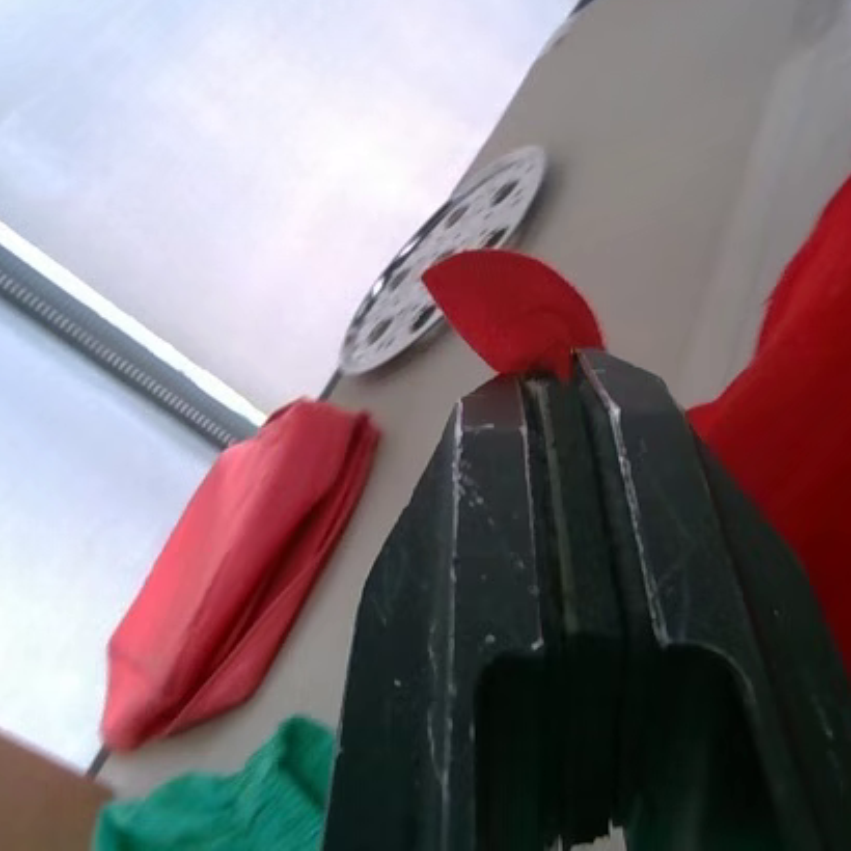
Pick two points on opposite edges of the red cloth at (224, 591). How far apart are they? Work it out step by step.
Physical span ≈ 22.2 cm
Edges: (136, 746), (332, 406)
Span in the image = sqrt((332 - 136)^2 + (746 - 406)^2) = 392 px
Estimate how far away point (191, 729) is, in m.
0.440
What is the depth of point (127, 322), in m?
0.764
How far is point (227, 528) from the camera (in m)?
0.475
